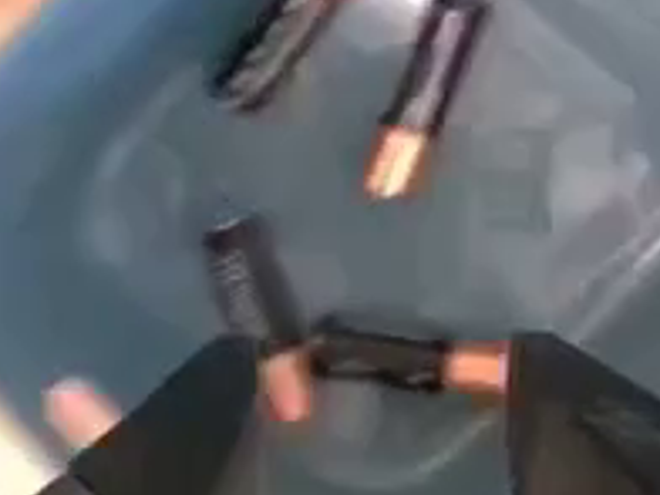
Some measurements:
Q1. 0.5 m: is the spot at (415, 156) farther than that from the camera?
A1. no

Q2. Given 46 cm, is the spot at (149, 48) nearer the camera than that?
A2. yes

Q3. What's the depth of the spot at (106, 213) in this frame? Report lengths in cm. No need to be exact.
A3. 26 cm

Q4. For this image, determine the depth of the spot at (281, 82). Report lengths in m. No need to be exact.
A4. 0.25 m

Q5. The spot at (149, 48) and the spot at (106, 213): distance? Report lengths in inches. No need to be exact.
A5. 2 in

